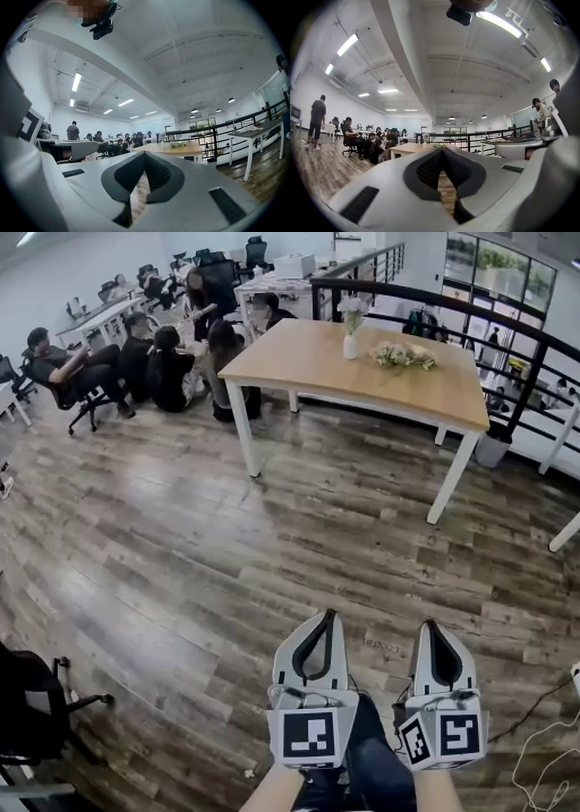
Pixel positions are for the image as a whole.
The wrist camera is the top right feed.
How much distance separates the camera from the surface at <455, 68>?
243 cm

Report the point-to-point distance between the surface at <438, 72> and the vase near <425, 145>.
285 cm

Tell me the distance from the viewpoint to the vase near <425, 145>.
119 cm

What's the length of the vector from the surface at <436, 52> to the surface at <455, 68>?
107 cm

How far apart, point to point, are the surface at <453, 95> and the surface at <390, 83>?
397 cm

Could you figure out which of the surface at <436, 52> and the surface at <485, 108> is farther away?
the surface at <485, 108>

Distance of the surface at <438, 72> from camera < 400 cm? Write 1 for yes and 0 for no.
1

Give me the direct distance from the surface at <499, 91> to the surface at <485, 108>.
286 cm

